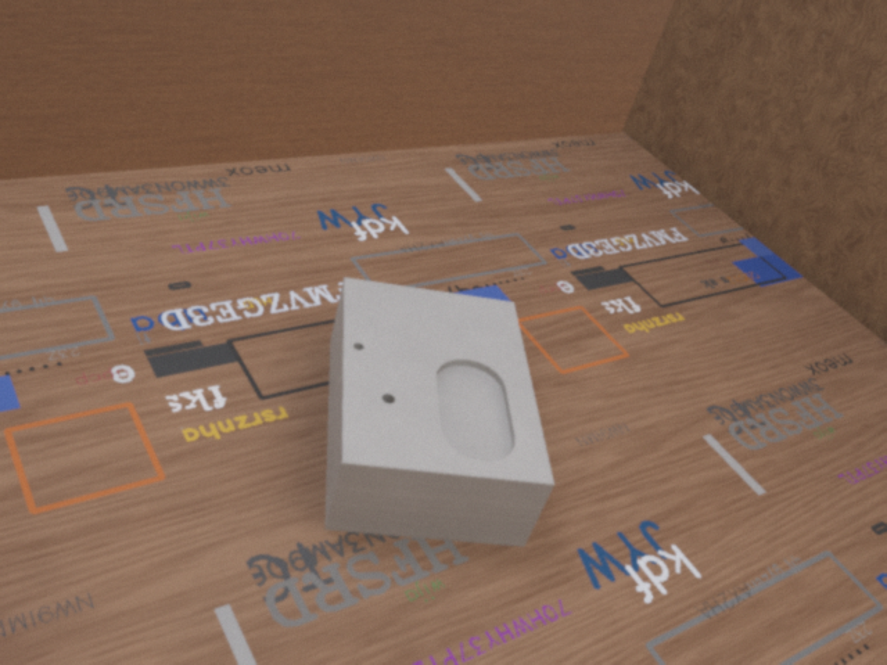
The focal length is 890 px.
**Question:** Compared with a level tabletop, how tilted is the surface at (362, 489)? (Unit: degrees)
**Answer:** 90

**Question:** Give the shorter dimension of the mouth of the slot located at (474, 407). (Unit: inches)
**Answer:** 1.8

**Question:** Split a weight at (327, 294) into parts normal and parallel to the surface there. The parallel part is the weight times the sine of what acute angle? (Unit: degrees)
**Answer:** 0

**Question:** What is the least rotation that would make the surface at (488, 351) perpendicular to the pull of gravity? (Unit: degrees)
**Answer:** 0

